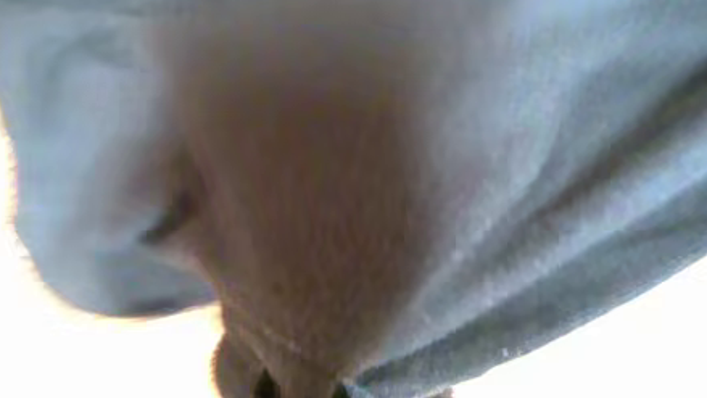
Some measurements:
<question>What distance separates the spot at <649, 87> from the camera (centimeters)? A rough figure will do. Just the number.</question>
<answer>20</answer>
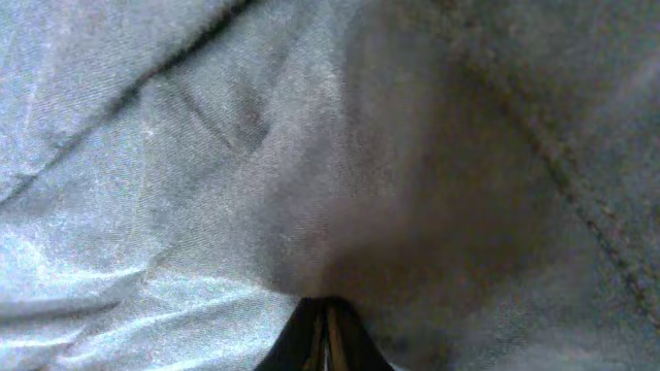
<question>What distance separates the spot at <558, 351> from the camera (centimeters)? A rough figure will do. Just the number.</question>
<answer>8</answer>
